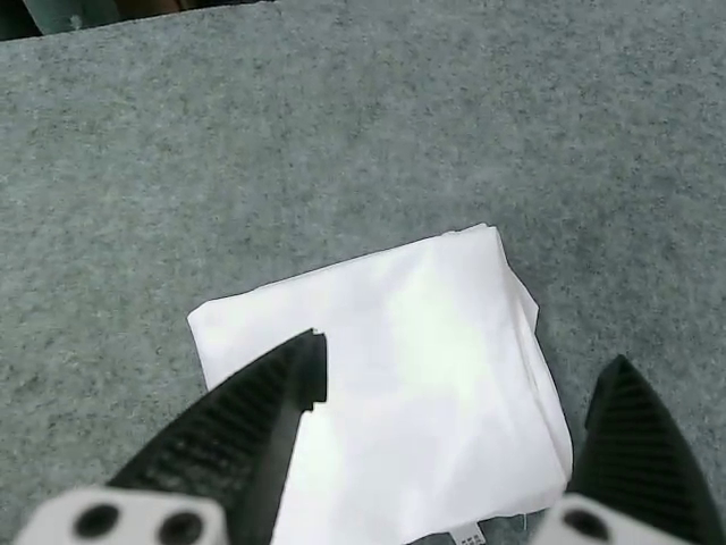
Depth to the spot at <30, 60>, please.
Around 0.330 m.
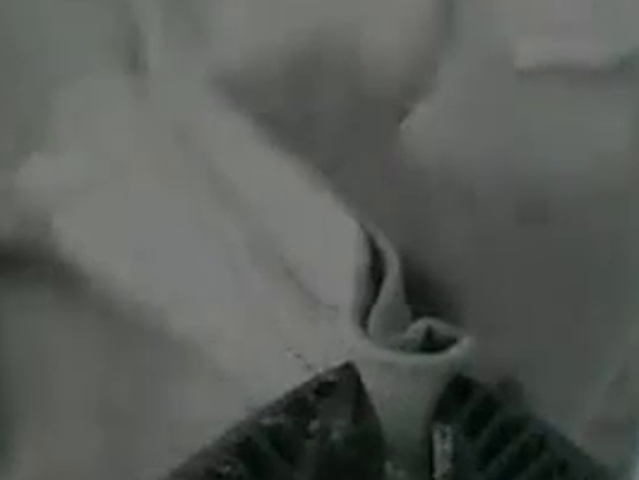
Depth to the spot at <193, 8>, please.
Around 0.236 m.
